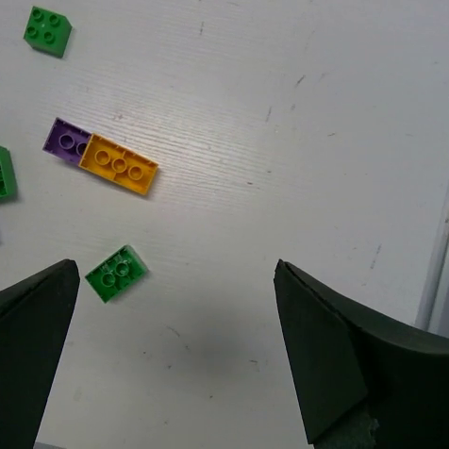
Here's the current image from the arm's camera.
To keep the purple lego seen at (x=66, y=142) in the shot while discarding one half, right or left, which half goes?
right
In an unaltered print of this photo, which half, right or left, should you tell a friend to check for the purple lego seen at (x=66, y=142)?
left
If pixel rows were numbered from the bottom of the photo upward, which of the purple lego seen at (x=66, y=142) or the green lego seen at (x=47, y=29) would sit on a lower-numbered row?
the purple lego
